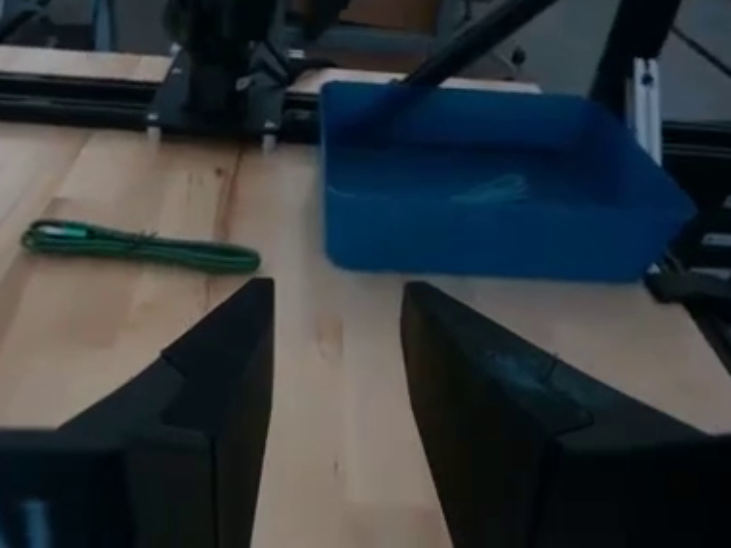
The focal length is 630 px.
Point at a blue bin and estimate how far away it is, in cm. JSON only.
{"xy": [503, 183], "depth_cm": 53.7}
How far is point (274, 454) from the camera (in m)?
0.324
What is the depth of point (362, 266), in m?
0.446
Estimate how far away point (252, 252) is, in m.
0.440
